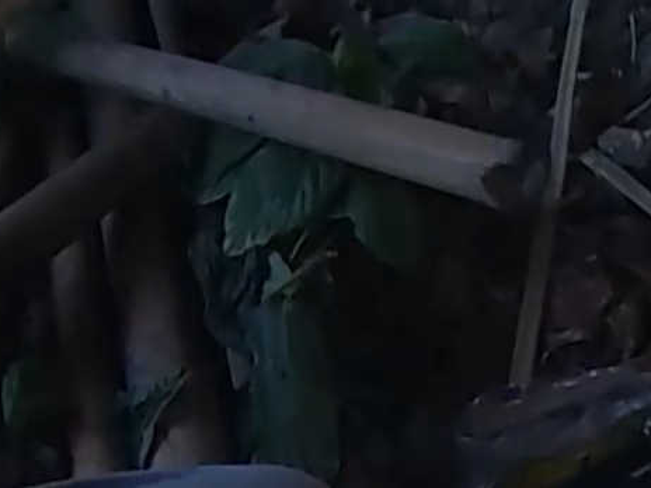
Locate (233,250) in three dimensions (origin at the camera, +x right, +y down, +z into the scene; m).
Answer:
(-0.082, 0.006, 0.803)

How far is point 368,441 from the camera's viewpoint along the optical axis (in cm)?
76.6

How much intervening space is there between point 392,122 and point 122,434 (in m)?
0.329

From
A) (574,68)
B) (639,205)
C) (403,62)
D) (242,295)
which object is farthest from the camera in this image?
(574,68)

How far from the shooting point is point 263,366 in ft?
2.312

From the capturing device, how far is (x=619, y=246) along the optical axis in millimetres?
1001

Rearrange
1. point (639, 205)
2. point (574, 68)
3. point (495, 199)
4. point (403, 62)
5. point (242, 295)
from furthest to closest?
1. point (574, 68)
2. point (639, 205)
3. point (403, 62)
4. point (242, 295)
5. point (495, 199)

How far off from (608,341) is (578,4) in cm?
45.5

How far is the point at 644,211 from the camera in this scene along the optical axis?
1.020 m

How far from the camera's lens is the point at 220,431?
2.355 ft

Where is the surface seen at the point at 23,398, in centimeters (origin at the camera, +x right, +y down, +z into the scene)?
(-24.2, 12.4, 72.2)

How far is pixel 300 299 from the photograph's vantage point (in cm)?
70.9

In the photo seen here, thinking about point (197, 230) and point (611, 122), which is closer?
point (197, 230)

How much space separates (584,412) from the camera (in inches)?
31.26

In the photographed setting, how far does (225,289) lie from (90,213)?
176 mm

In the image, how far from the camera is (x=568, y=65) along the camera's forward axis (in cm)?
116.2

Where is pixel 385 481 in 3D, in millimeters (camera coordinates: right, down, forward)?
(51, 203, 762)

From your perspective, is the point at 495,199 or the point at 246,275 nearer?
the point at 495,199

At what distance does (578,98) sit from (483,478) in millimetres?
603

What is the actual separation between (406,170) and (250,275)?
0.584 ft

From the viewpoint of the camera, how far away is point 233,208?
83.2 centimetres

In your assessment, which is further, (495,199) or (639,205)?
(639,205)

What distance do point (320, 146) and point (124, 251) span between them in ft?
0.707
